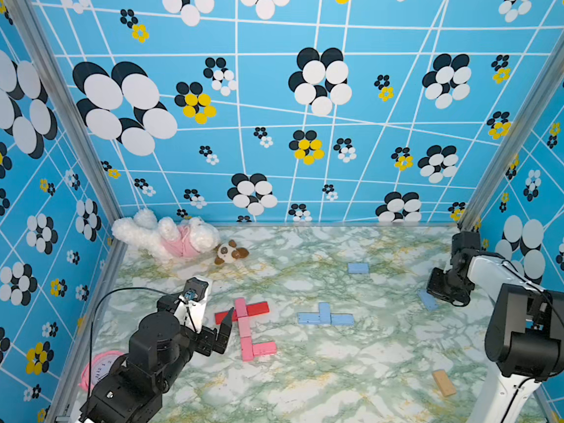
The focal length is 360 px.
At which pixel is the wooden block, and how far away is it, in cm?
(443, 380), 88.3 cm
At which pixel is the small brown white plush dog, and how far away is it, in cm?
(230, 251), 111.1 cm
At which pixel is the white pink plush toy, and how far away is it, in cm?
(147, 237), 106.5 cm
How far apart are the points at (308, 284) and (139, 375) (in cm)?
64.0
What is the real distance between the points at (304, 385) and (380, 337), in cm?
24.9
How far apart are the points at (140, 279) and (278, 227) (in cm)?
47.1
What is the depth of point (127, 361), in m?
0.52
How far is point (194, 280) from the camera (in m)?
0.59
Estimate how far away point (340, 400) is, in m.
0.86
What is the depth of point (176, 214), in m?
1.24
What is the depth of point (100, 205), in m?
1.16
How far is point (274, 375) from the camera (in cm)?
90.2
